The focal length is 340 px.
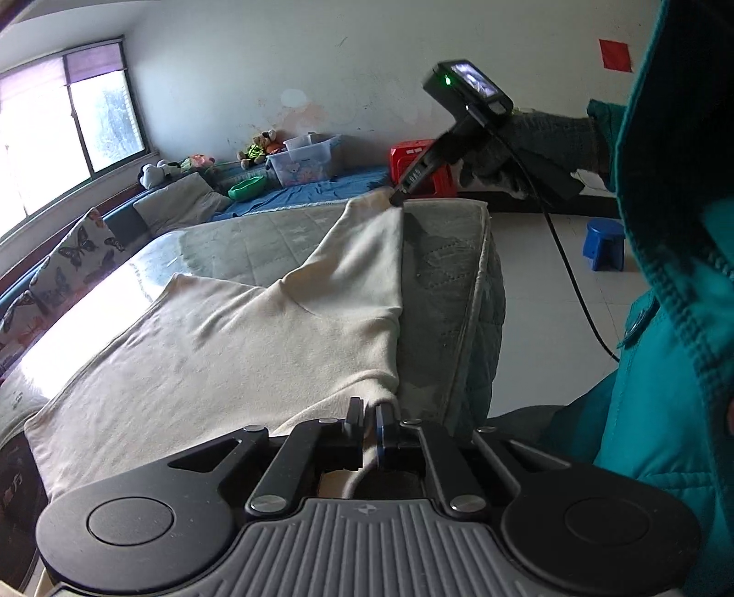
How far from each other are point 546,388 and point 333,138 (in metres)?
1.74

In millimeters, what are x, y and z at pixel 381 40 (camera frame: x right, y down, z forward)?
(74, -1640, 1485)

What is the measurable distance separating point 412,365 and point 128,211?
87.60 inches

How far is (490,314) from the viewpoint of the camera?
24.5cm

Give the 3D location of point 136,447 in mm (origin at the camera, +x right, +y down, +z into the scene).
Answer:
(-154, 83, 177)

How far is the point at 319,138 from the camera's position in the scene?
6.287ft

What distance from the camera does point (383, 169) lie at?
186.1 cm

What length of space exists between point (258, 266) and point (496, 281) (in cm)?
25.5

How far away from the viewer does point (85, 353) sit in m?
0.31

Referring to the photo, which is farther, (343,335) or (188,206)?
(188,206)

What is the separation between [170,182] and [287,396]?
2431mm

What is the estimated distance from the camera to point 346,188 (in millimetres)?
1678

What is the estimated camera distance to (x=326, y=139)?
1976mm

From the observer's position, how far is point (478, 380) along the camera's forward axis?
0.20 m

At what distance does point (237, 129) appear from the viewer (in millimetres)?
2108

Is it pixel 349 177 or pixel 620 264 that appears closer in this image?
pixel 620 264

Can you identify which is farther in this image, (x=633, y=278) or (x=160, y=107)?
(x=160, y=107)

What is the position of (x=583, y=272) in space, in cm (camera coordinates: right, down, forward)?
(98.7, -23.1, 133.8)

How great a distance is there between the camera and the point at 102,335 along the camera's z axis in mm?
332

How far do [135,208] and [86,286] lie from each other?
64.1 centimetres

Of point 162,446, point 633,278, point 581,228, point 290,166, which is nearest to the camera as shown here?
point 162,446

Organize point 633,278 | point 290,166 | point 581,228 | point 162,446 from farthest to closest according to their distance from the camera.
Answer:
point 290,166 > point 581,228 > point 633,278 > point 162,446

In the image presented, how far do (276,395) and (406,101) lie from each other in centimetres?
204.2
